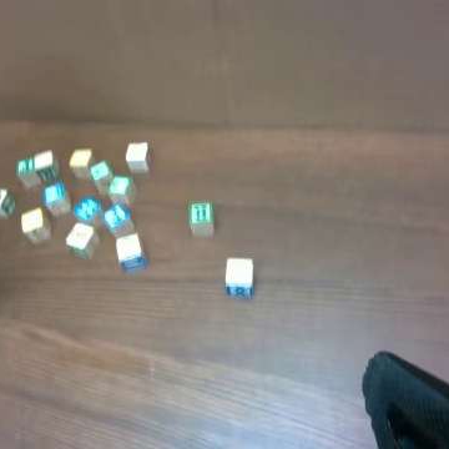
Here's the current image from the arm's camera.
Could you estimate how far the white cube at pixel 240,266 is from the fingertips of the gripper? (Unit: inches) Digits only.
14.8
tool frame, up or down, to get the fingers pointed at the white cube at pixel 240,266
down
